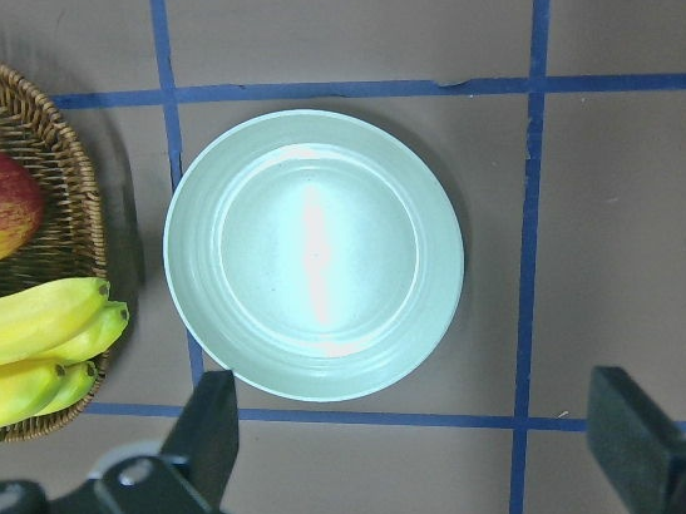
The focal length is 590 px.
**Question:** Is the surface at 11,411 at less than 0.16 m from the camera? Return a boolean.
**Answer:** False

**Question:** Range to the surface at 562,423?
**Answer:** 42.2 cm.

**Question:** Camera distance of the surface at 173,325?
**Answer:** 44.3 cm.

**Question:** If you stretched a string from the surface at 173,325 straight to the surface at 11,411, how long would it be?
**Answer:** 11.5 cm.

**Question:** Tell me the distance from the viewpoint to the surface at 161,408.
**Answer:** 46.6 cm.

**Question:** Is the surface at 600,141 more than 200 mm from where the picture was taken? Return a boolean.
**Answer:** True

